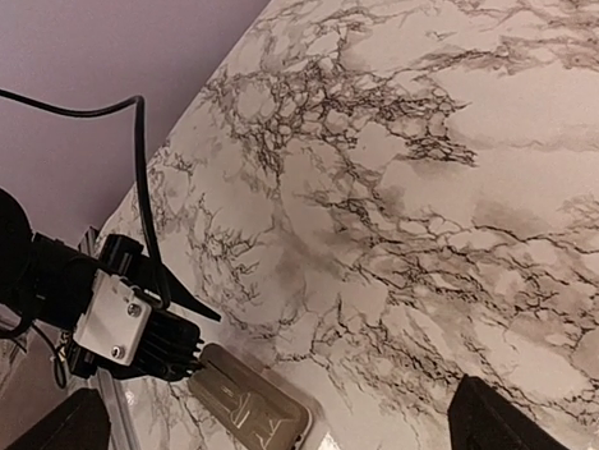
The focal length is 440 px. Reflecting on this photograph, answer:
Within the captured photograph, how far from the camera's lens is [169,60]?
0.72m

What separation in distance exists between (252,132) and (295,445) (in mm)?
362

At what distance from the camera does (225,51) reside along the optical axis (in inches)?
30.08

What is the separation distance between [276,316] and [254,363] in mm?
42

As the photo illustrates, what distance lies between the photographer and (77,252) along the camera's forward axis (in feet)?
0.87

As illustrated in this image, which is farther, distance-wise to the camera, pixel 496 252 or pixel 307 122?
pixel 307 122

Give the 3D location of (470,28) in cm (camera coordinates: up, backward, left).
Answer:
(16.9, -34.1, -15.3)

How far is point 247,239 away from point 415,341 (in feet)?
0.70

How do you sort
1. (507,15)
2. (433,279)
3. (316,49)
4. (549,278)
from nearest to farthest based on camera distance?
1. (549,278)
2. (433,279)
3. (507,15)
4. (316,49)

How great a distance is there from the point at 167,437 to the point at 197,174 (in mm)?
331

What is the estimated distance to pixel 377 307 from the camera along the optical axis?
289 mm

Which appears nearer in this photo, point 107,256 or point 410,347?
point 410,347

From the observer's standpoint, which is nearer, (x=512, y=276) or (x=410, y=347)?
(x=512, y=276)

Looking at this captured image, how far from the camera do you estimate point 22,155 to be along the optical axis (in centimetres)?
65.9

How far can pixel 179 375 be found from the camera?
0.717 feet

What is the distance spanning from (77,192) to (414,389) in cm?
70.2

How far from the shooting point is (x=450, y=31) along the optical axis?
1.173 ft

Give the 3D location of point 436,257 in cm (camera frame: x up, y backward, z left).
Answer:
(-2.2, -27.5, -8.8)

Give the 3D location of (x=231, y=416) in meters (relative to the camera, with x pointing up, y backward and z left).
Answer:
(-0.139, -0.297, 0.047)

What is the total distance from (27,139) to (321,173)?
564 millimetres

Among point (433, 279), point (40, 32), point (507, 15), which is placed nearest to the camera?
point (433, 279)

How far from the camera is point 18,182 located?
0.67 metres

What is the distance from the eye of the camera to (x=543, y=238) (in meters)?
0.23
